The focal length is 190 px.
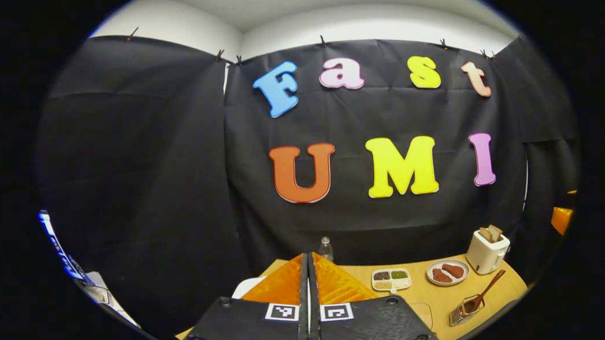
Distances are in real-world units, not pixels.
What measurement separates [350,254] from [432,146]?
2.220 feet

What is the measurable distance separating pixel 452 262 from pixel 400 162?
1.792 ft

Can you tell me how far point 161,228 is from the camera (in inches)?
23.08

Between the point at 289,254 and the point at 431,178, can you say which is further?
the point at 289,254

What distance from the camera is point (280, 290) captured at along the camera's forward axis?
0.081 meters

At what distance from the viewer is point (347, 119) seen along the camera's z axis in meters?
0.791

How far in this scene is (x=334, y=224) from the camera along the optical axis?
0.775m

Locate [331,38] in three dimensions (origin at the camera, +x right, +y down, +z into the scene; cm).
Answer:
(16.0, -91.9, 83.6)

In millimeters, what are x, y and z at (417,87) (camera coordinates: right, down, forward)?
(545, -457, 672)

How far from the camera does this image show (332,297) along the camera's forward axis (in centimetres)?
7.1

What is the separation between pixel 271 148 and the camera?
890mm

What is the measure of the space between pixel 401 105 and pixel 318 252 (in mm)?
864

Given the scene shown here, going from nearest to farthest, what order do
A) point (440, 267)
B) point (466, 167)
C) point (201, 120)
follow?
point (440, 267) < point (466, 167) < point (201, 120)

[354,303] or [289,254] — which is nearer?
[354,303]

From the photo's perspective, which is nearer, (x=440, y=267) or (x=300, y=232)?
(x=440, y=267)

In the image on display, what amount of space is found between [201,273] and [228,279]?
0.589 ft

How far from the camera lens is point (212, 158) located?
0.848m

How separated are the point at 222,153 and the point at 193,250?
0.578 m

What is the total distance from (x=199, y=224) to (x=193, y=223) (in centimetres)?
3.1

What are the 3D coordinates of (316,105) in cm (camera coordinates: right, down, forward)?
(6.6, -35.1, 83.5)

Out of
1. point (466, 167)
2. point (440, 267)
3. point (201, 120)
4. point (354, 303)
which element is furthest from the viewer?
point (201, 120)

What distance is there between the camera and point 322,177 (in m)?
0.807

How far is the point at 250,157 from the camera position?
908 millimetres
